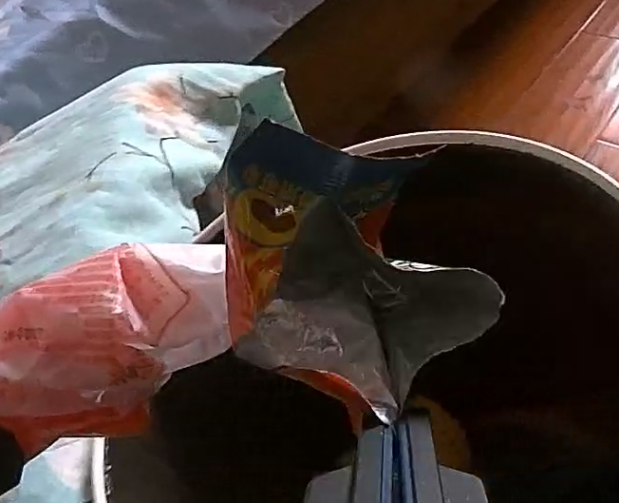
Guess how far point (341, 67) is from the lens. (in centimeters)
That's 86.0 centimeters.

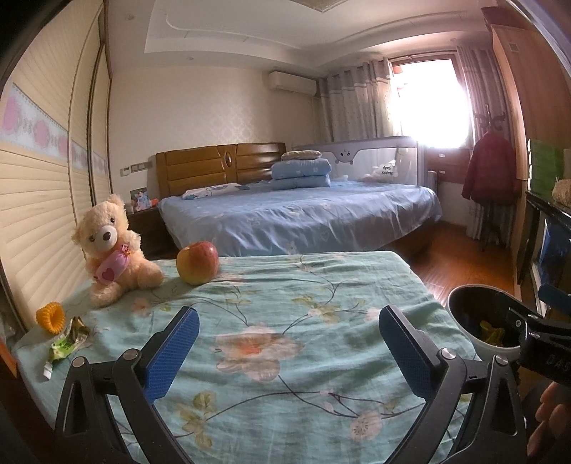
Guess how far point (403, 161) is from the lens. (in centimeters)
That's 168.0 centimeters.

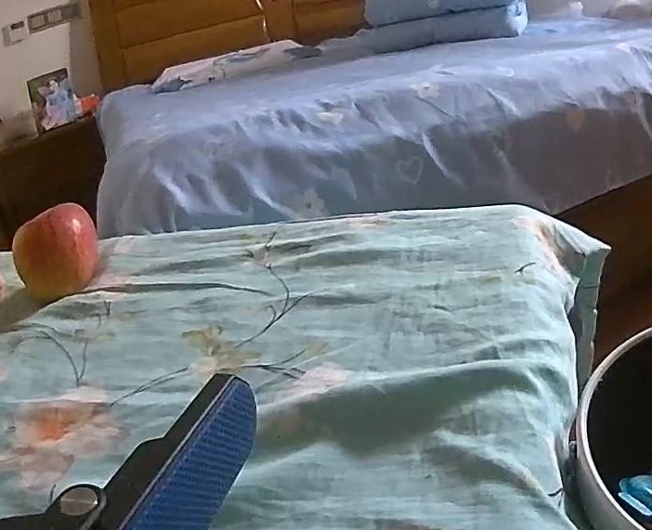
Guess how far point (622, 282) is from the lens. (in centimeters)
That's 101.2 centimeters.

